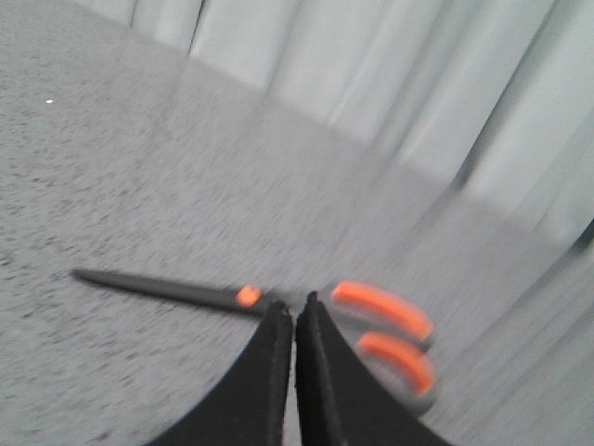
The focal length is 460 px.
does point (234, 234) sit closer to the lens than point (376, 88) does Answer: yes
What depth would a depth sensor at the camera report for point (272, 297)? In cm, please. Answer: Roughly 24.0 cm.
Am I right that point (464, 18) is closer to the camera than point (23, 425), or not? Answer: no
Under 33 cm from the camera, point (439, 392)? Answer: yes
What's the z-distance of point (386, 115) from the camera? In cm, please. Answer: 60.5 cm from the camera.
